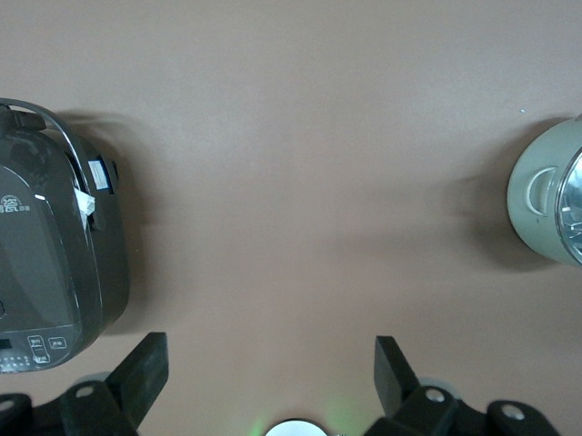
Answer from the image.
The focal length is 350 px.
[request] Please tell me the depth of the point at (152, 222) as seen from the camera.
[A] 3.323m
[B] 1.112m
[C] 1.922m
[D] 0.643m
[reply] D
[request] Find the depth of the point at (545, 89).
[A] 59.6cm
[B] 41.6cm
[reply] A
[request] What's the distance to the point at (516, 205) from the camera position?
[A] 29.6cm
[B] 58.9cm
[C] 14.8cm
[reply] B
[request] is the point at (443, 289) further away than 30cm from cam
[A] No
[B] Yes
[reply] B
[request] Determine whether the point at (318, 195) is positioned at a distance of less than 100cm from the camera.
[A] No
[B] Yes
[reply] B
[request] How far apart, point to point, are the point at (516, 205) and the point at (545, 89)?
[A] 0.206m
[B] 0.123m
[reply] A
